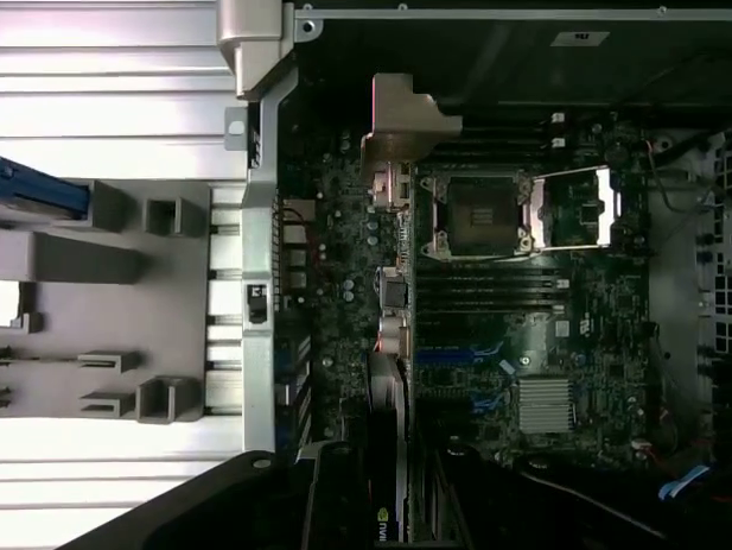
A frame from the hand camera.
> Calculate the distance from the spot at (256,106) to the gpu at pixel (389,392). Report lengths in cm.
18.6 cm
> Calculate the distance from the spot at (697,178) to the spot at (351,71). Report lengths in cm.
31.8 cm
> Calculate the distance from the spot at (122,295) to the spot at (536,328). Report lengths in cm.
35.5 cm
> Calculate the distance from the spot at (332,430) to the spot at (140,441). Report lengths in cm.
17.1 cm
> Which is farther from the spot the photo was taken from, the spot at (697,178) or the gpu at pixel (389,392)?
the spot at (697,178)
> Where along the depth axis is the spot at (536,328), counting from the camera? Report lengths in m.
0.391 m
